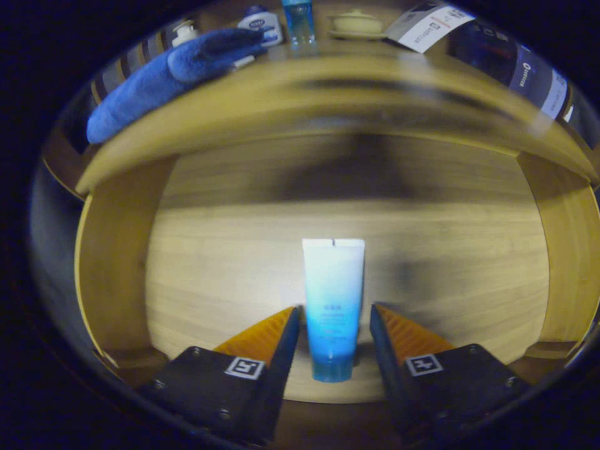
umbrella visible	N
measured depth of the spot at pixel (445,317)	12.8 centimeters
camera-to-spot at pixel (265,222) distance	19.3 centimeters
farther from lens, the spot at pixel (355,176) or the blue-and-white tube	the spot at pixel (355,176)
